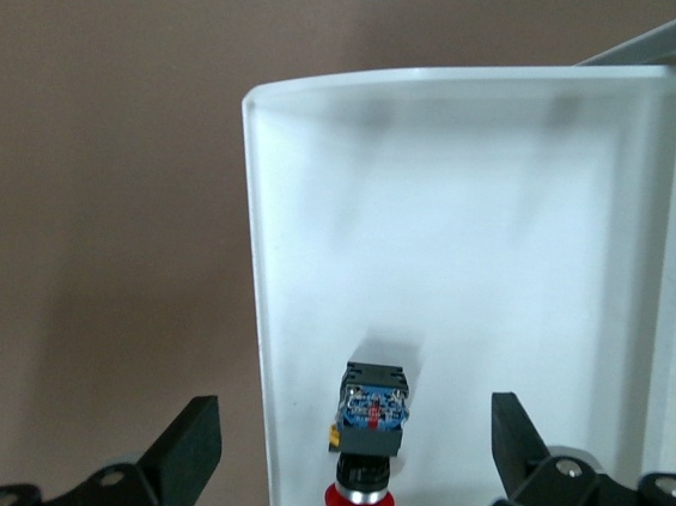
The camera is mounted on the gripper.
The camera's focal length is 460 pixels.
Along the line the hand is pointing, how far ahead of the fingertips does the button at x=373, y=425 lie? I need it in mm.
approximately 72 millimeters

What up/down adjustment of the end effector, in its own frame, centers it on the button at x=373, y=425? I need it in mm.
down: 49 millimeters

